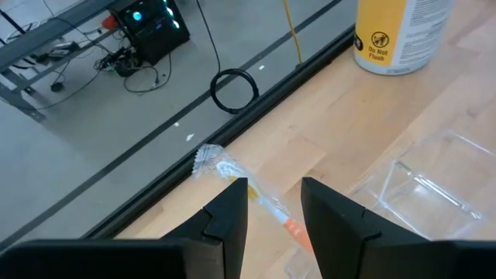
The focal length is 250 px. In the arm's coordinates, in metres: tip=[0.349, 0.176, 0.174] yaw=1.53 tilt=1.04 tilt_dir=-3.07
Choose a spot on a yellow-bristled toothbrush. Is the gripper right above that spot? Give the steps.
Yellow-bristled toothbrush: pixel (228, 170)
Going straight down, the gripper lands at: (297, 273)
Error right in the image ≈ -0.075 m
Error up in the image ≈ 0.127 m
Image right, in the arm's axes = (cos(yaw), sin(yaw)) = (cos(1.53), sin(1.53)) = (0.041, 0.999)
Image up, in the arm's axes = (-sin(yaw), cos(yaw)) = (-0.999, 0.041)
Move = error right × image right + error up × image up = -0.075 × (0.041, 0.999) + 0.127 × (-0.999, 0.041) = (-0.130, -0.070) m
New position = tip + move = (0.349, 0.176) + (-0.130, -0.070) = (0.219, 0.106) m
Length of the move = √((-0.130)² + (-0.070)²) = 0.148 m
Lined up (within 0.02 m)? 0.148 ≥ 0.02, so no
